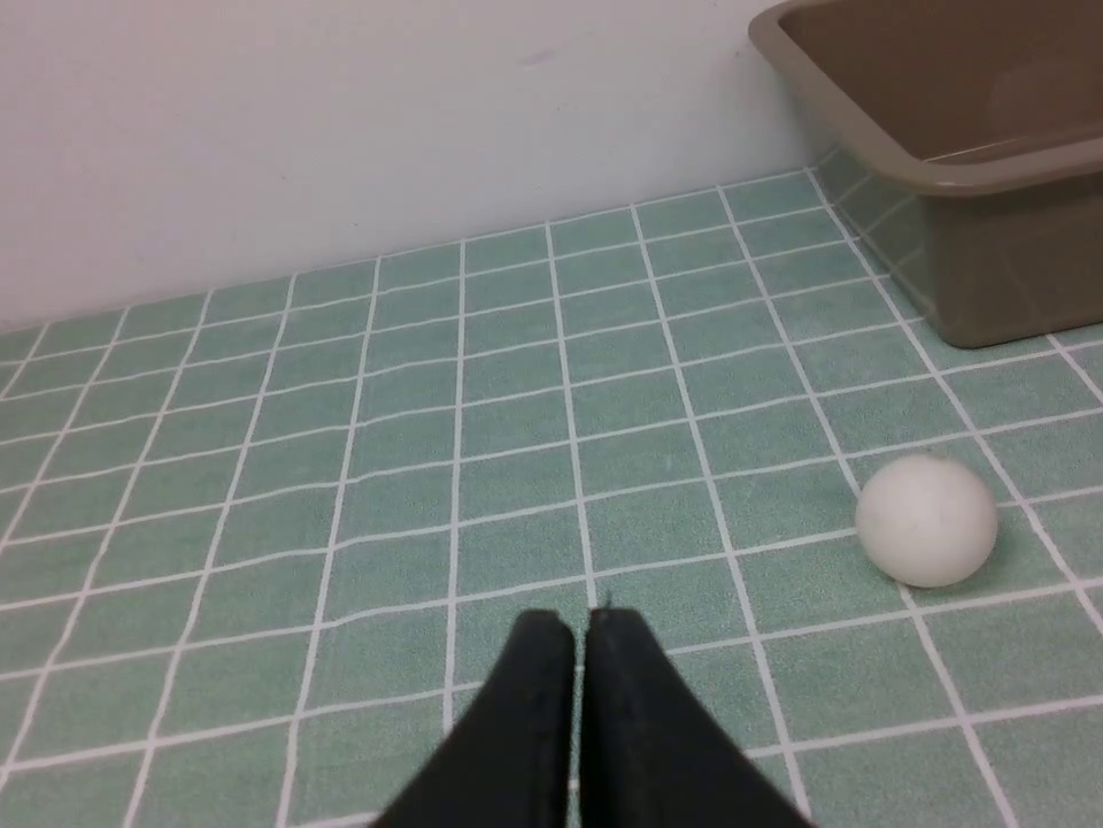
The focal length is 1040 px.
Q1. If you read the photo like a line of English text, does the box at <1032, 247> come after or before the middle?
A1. After

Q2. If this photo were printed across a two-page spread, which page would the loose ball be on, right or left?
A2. Right

